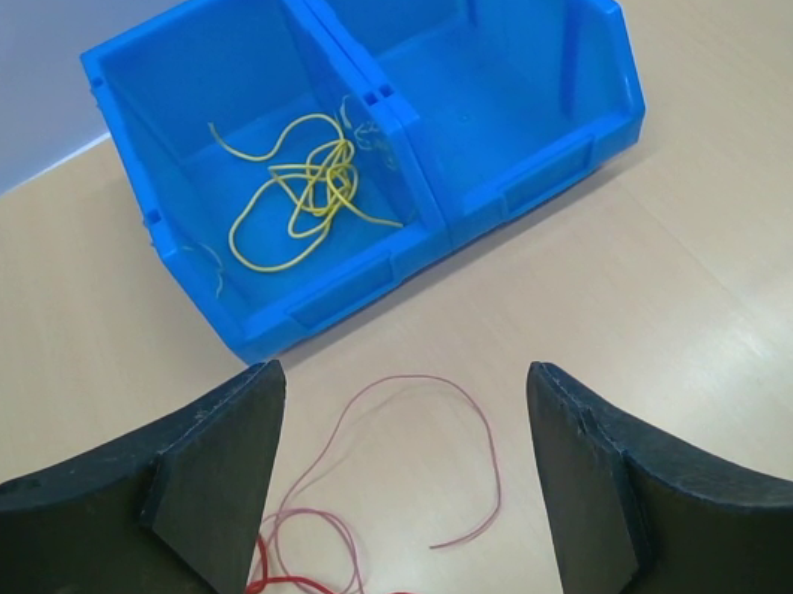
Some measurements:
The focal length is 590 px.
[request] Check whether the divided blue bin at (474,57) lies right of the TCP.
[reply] yes
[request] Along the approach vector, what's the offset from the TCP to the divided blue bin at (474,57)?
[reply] 15.5 inches
